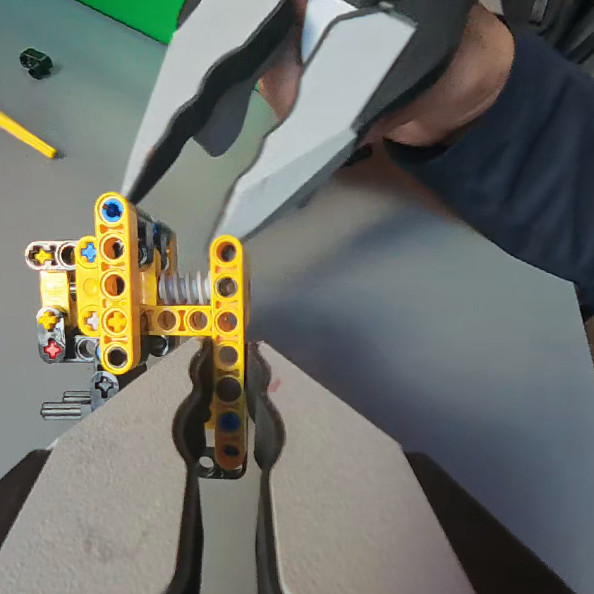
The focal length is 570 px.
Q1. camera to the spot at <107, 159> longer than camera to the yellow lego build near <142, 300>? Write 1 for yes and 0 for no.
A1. 1

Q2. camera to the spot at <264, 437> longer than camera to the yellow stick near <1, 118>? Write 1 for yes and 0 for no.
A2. 0

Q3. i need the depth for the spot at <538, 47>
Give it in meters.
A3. 0.333 meters

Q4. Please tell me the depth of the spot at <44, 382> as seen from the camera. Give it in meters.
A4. 0.187 meters

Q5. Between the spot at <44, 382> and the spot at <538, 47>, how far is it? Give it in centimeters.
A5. 29.5 centimeters

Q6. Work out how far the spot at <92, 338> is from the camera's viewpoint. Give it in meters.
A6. 0.138 meters

